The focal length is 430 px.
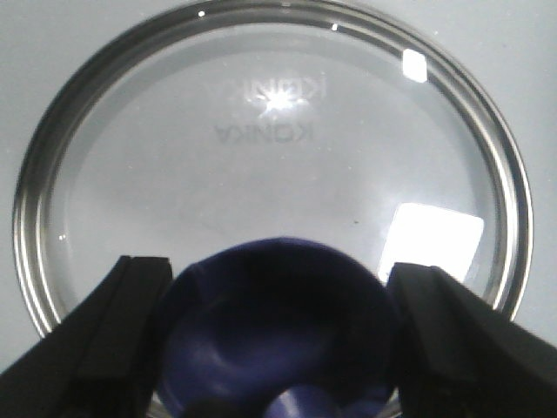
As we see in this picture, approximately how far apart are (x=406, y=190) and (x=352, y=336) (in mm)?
74

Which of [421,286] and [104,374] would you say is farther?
[421,286]

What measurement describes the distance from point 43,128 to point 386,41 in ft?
0.387

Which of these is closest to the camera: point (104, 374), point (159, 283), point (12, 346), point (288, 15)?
point (104, 374)

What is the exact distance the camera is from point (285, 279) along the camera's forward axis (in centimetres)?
9.4

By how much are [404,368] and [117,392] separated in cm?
5.4

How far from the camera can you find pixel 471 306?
8.6cm

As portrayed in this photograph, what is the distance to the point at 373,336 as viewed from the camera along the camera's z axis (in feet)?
0.304

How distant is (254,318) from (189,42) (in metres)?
0.092

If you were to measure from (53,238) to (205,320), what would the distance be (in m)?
0.094

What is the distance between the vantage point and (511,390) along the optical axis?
70 millimetres

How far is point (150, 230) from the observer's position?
0.516 ft

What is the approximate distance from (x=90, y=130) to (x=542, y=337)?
0.186m

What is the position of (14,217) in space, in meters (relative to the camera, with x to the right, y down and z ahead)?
(-0.094, 0.010, 0.152)

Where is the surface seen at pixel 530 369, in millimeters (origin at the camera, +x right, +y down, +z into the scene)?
(40, 28, 68)

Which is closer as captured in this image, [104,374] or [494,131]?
[104,374]

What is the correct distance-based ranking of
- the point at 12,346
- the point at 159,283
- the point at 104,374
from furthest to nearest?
the point at 12,346, the point at 159,283, the point at 104,374

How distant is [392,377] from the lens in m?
0.092

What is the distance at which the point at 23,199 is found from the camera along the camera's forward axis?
151mm

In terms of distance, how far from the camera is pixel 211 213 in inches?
6.10

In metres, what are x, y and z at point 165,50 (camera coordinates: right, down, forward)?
(-0.037, -0.046, 0.140)

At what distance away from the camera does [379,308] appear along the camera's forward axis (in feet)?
0.304

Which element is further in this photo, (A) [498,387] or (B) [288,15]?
(B) [288,15]
